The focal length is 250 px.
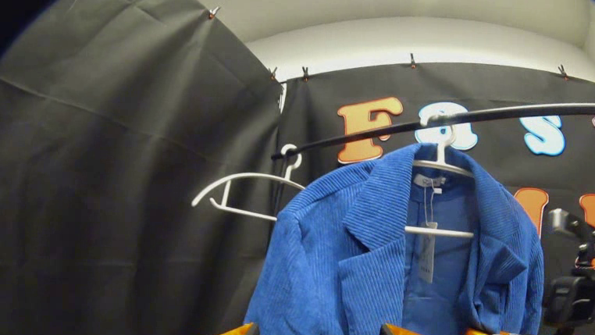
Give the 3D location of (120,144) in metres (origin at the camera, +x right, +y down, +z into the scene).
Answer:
(-0.429, -0.085, 0.495)

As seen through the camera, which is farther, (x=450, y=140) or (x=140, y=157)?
(x=140, y=157)

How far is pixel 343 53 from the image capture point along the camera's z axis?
180.7 centimetres

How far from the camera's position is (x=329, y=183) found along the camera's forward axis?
29.3 cm

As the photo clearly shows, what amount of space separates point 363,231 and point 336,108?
2.892 ft

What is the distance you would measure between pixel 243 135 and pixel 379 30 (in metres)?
1.711

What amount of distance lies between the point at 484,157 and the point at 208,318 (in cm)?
109.8

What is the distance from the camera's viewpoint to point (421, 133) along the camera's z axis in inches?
31.72

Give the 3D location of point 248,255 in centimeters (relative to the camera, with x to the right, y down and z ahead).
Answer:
(-19.2, 37.0, 87.5)

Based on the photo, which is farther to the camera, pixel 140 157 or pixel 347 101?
pixel 347 101

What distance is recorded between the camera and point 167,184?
0.618m

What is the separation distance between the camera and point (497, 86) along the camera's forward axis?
730 mm

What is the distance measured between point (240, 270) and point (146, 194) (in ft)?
1.558

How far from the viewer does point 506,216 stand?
22.8 cm

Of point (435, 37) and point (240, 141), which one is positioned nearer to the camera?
point (240, 141)

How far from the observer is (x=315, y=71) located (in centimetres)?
124.6

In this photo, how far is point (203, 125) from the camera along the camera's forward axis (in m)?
0.759
